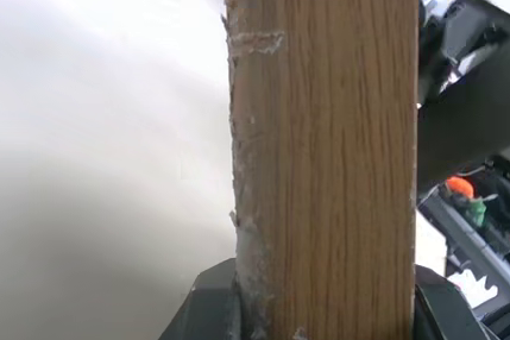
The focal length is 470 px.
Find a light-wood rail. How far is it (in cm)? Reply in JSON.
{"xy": [325, 247], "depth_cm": 6.6}
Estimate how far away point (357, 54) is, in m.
0.066
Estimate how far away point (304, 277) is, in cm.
6.7
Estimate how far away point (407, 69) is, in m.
0.066
